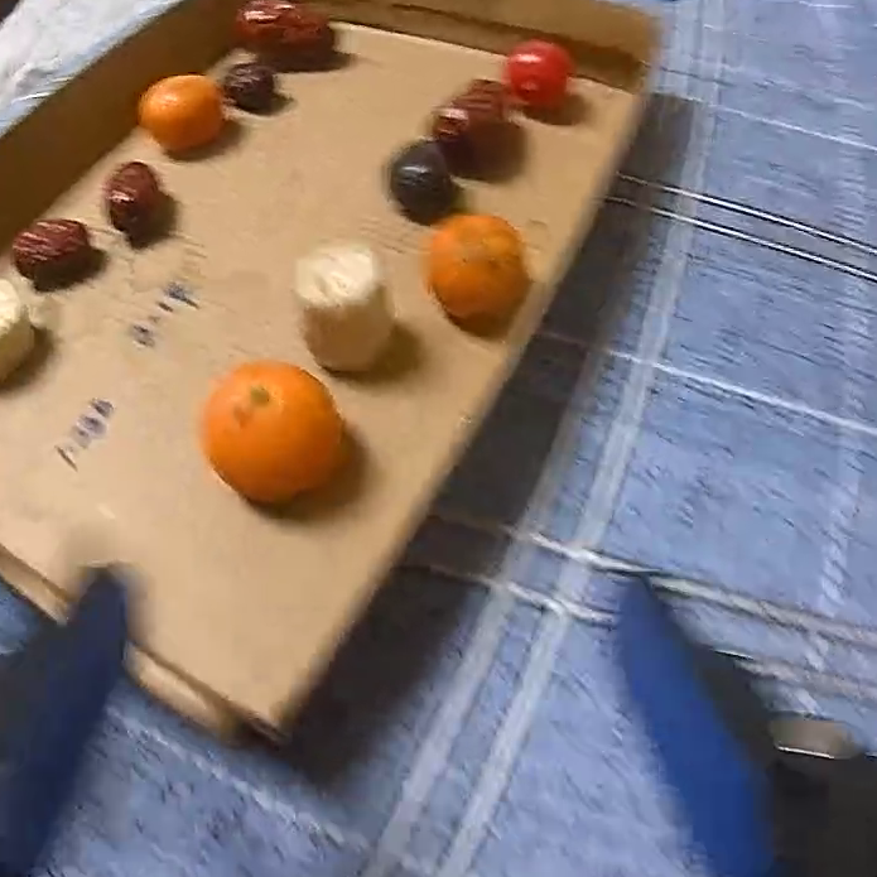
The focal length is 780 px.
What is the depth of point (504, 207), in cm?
26.0
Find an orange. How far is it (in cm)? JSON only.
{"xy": [275, 437], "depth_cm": 18.0}
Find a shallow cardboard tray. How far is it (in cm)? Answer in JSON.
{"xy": [78, 466], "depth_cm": 20.7}
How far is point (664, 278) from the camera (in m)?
0.240
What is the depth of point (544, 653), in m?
0.170
